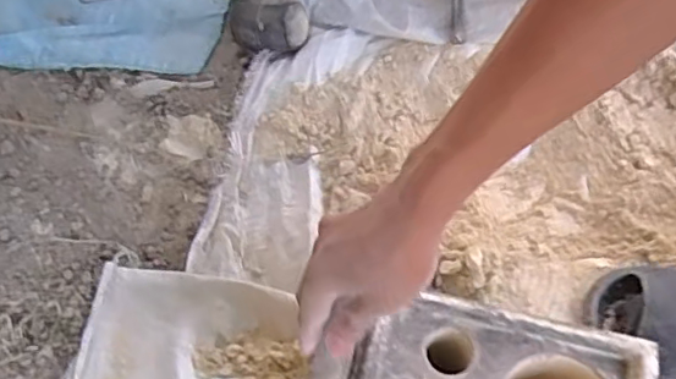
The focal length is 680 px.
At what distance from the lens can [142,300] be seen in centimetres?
69.9

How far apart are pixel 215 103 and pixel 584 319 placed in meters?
0.50

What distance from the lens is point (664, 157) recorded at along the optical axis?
80.6cm

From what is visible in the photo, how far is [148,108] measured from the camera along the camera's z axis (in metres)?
0.86

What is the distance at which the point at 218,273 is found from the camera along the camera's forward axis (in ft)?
2.38

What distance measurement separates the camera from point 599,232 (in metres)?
0.75

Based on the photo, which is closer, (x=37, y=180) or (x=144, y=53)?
(x=37, y=180)

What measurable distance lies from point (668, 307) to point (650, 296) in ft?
0.06

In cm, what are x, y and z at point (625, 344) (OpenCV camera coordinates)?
(19.0, 10.2, 45.0)

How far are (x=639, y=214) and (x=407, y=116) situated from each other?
0.965 ft

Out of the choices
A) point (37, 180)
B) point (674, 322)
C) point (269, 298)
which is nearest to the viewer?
point (674, 322)

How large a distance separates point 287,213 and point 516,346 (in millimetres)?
360

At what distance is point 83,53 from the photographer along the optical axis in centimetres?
89.3

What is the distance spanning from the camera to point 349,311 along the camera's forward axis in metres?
0.42

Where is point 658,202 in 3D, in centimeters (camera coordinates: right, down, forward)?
(36.5, 1.5, 77.2)

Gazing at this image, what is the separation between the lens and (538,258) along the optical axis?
726 millimetres

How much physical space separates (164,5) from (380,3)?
1.018 ft

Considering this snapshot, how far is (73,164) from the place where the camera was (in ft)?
2.66

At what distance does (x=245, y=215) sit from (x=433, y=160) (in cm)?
44.2

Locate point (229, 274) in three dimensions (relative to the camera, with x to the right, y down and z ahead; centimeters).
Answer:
(-11.6, 9.0, 72.7)

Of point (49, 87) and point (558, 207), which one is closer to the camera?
point (558, 207)

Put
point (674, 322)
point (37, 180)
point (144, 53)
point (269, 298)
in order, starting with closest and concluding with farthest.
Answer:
point (674, 322), point (269, 298), point (37, 180), point (144, 53)

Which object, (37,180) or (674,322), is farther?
(37,180)
